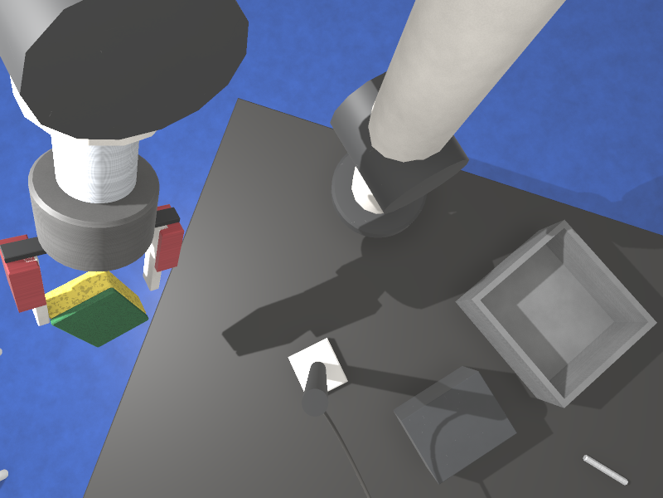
Find the depth of the sponge @ 95,308. 415 mm
The box @ 454,422 and the bin @ 556,314: distance? 225 mm
Estimate depth: the box @ 454,422. 572 mm
how far away is the bin @ 556,314 from the camera in this shot 662 mm
distance from camera to the spot at 26,89? 183 mm
